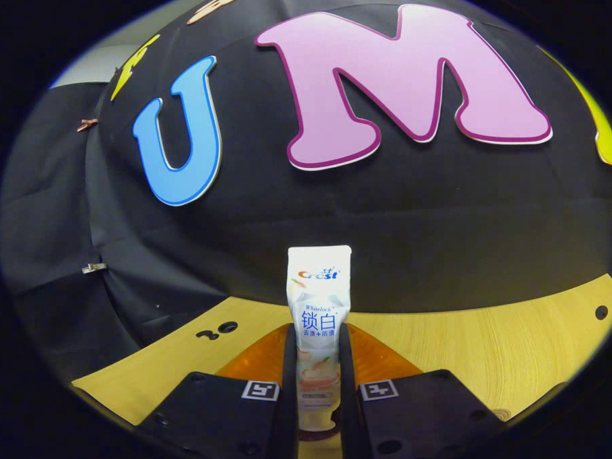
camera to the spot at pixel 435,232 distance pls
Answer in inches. 10.3 inches
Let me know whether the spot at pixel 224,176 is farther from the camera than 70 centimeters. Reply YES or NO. NO
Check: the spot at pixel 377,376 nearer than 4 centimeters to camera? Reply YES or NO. NO
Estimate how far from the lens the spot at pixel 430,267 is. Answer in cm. 29.3 centimeters
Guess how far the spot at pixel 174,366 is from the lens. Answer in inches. 12.0 inches
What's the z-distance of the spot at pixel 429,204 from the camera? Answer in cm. 24.5 centimeters
